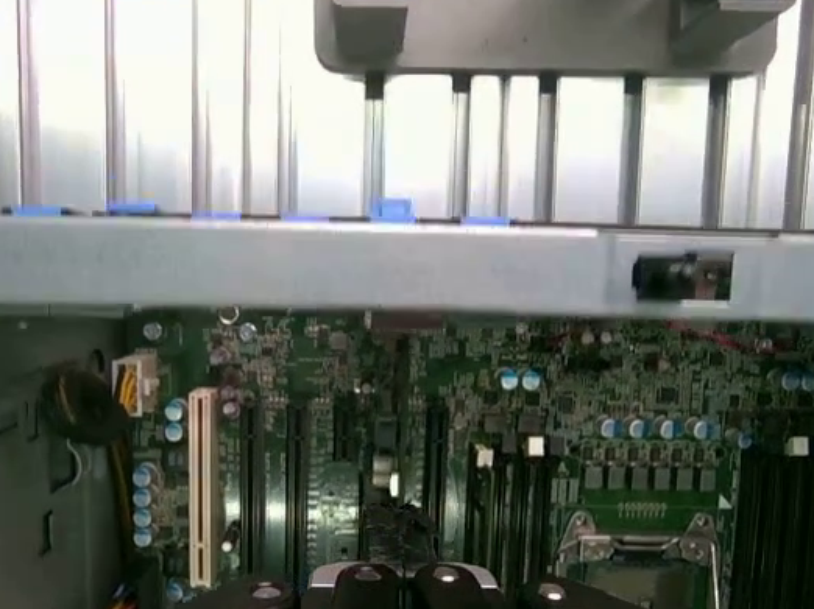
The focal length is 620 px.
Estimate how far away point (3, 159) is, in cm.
28.1
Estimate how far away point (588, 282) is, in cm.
11.9
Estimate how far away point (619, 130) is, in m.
0.28
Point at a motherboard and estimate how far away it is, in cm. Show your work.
Position in the image: (576, 449)
Opposite edges: (133, 457), (739, 477)
Apparent span = sqrt((739 - 133)**2 + (477 - 457)**2) = 606 px
Physical span ~ 27.4 cm
Distance = focal length * physical span / apparent span = 620 * 27.4 / 606 = 28.0 cm
